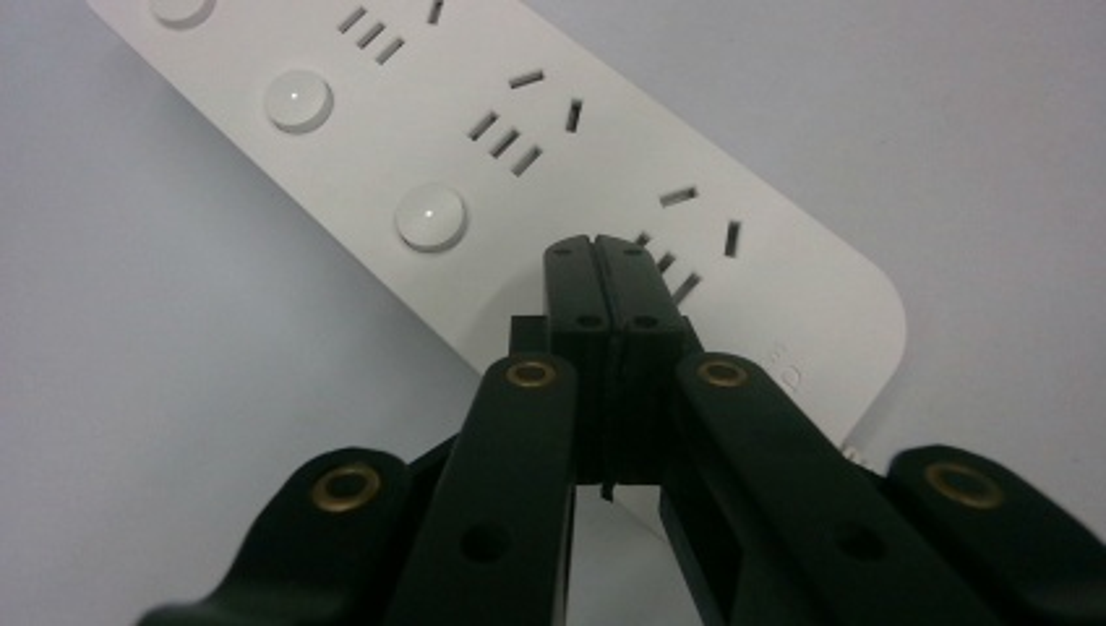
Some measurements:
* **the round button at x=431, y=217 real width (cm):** 1.4
